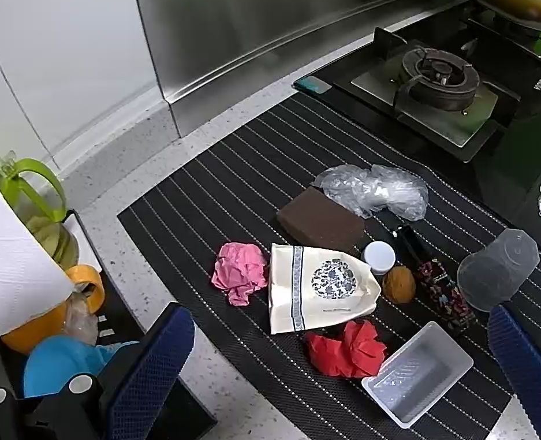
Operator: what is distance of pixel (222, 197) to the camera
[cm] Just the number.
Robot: 39.7
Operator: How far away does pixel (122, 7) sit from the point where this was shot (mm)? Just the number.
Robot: 295
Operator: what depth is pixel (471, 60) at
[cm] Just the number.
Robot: 51.5
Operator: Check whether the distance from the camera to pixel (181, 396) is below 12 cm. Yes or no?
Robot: no
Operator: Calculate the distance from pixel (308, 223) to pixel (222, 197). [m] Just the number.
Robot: 0.114
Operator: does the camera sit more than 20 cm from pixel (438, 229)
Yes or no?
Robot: yes
